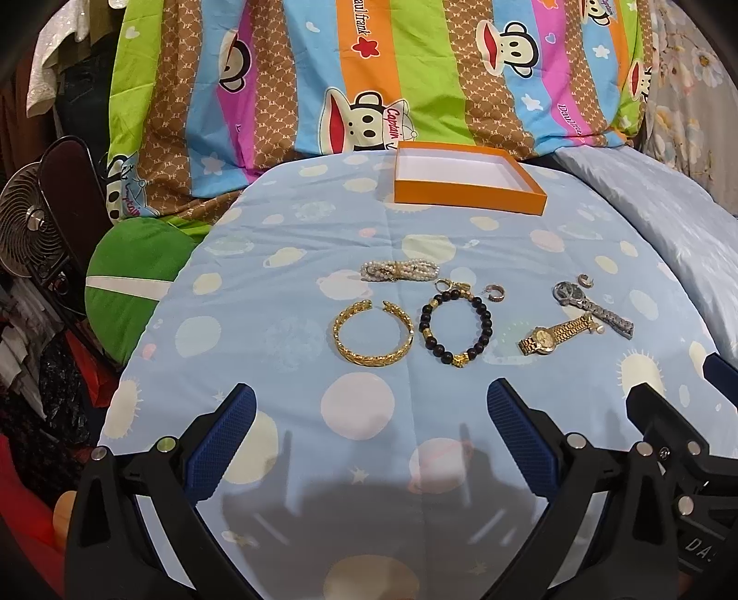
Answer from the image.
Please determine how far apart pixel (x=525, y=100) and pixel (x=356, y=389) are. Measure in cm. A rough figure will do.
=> 77 centimeters
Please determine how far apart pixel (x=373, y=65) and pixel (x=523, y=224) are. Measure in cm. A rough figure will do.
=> 50 centimeters
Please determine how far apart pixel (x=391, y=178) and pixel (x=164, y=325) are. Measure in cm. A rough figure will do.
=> 36 centimeters
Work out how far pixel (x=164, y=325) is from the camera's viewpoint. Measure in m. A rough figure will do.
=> 0.23 meters
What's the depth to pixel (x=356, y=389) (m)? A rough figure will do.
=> 0.18 meters
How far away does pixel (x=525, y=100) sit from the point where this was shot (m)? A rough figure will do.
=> 0.51 meters
